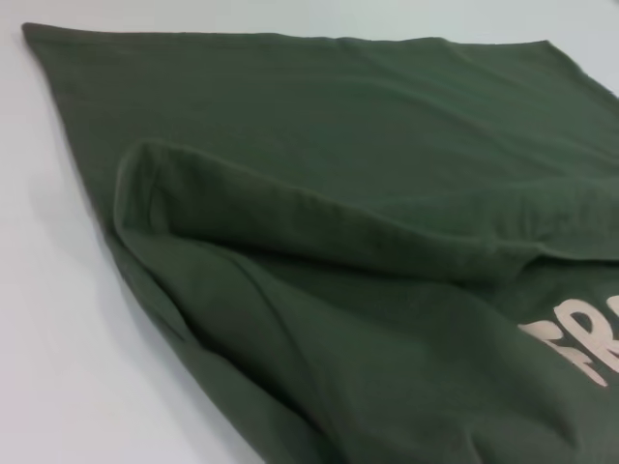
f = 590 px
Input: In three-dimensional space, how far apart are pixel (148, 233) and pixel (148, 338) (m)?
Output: Approx. 0.055 metres
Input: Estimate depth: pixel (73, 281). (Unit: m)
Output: Approx. 0.250 metres
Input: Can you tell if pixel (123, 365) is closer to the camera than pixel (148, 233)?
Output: Yes
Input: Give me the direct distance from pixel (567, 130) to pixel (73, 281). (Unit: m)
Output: Approx. 0.390 metres
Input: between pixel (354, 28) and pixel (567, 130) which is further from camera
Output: Pixel (354, 28)
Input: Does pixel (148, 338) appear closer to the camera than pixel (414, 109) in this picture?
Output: Yes
